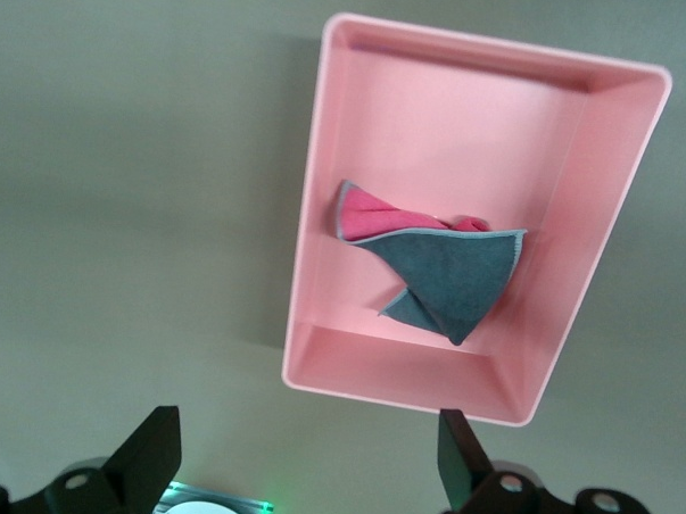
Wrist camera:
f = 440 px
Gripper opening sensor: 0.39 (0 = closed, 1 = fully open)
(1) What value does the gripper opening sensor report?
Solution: 0.39
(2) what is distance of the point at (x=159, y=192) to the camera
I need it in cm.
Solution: Approx. 45.8 cm.
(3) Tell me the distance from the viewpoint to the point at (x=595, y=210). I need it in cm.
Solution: Approx. 35.9 cm.
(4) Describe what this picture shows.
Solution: A pink and teal cloth lies in a pink plastic bin on a pale grey-green surface, with two black gripper fingers at the bottom edge.
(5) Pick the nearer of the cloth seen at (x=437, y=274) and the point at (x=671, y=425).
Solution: The cloth seen at (x=437, y=274).
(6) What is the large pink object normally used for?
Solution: Holding or storing things.
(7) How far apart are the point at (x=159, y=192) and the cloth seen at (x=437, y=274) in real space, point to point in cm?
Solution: Approx. 29.8 cm.
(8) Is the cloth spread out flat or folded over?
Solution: The cloth is loosely folded over on itself.
